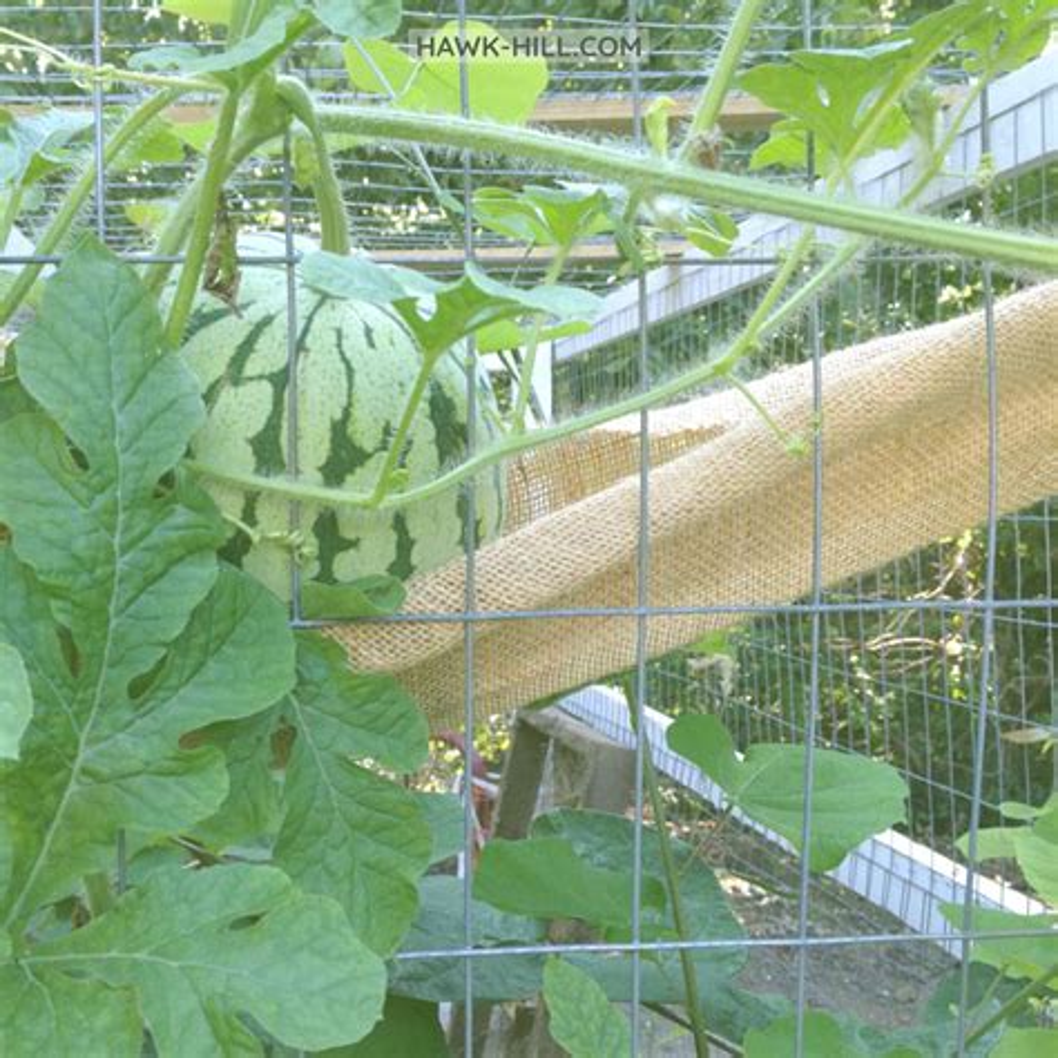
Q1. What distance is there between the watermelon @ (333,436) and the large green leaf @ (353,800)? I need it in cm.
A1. 11.6 cm

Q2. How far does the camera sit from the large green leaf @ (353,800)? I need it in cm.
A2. 67.5 cm

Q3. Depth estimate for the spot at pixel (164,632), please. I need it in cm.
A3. 64.9 cm

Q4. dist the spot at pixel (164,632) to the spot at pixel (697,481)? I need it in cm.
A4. 19.8 cm

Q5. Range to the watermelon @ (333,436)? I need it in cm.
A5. 71.3 cm

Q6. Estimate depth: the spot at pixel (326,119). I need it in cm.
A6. 67.5 cm

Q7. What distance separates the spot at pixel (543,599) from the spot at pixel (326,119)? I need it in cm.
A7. 17.2 cm

